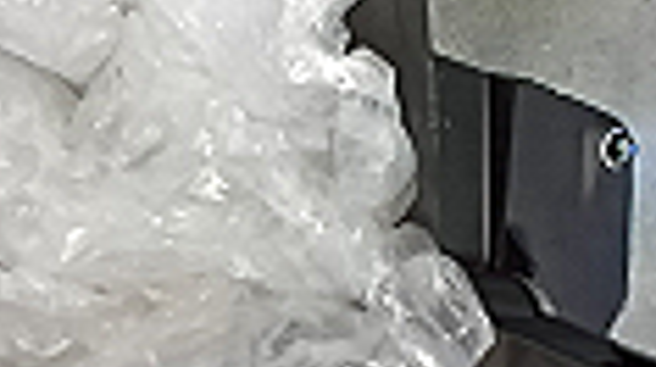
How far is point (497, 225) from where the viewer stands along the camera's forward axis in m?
0.587

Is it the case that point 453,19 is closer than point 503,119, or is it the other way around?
point 503,119

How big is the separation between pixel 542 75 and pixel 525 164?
470 millimetres

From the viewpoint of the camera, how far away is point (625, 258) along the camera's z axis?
0.657m

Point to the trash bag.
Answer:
[208,175]

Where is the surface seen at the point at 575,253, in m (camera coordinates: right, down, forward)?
(0.311, 0.087, 0.621)

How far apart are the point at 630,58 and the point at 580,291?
2.309 ft

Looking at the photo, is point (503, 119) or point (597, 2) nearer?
point (503, 119)

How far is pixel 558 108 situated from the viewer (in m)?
0.621

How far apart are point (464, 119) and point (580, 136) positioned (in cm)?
16.3

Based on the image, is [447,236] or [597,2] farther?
[597,2]

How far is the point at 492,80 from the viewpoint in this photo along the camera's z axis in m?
0.609

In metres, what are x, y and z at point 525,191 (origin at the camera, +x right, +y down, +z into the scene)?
(0.237, 0.010, 0.594)

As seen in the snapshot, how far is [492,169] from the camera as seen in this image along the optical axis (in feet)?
1.970

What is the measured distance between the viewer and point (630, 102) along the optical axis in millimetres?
1079

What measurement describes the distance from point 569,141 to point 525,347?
43.0 cm

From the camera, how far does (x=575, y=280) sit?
619mm

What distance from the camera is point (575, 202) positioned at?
2.048 feet
